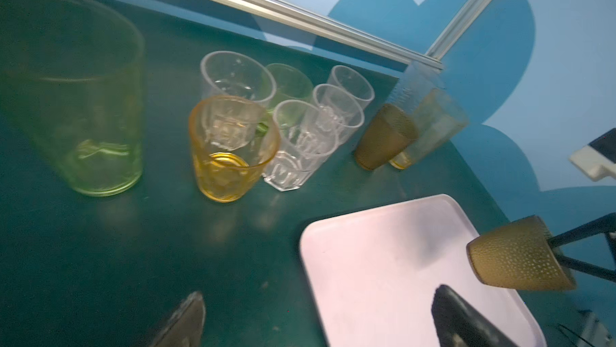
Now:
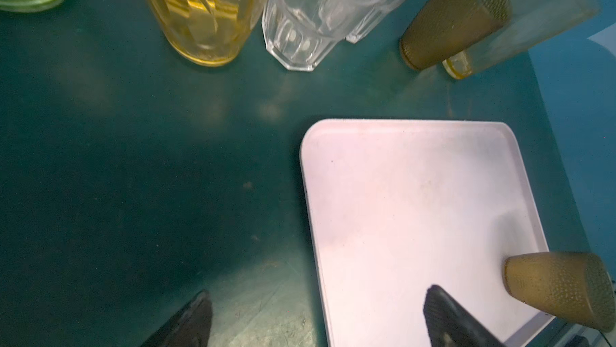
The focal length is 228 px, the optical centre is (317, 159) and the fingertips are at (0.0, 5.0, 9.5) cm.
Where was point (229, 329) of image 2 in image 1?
out of view
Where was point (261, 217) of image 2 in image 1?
[277, 308]
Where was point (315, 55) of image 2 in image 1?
[300, 180]
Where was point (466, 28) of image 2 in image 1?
[393, 144]
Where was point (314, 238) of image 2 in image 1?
[321, 318]
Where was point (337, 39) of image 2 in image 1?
[312, 170]
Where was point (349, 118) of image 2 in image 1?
[331, 217]
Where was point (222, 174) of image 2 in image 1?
[244, 279]
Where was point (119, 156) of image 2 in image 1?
[173, 279]
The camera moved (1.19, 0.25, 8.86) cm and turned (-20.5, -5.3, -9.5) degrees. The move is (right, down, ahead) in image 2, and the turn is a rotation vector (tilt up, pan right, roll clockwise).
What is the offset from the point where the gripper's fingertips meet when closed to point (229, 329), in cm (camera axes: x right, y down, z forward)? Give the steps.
Match in image 1: out of view, so can't triangulate
Depth: about 15.6 cm
Right of the camera: about -6.0 cm
Down from the camera: about 10.8 cm
Offset = (right, down, depth) - fingertips = (-6.0, 10.8, 15.6) - (0.0, 5.0, 9.5) = (-6.0, 5.8, 6.1) cm
If I closed now, would that point be between the fingertips? no
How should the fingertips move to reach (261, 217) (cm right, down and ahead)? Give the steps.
Match in image 1: (277, 308)
Lens distortion: small, but non-square pixels can throw off triangulation
Depth: about 18.0 cm
Right of the camera: about -4.4 cm
Down from the camera: about 4.3 cm
Offset = (right, down, depth) - fingertips = (-4.4, 4.3, 18.0) - (0.0, 5.0, 9.5) = (-4.4, -0.7, 8.5) cm
If I closed now, would that point be between the fingertips? no
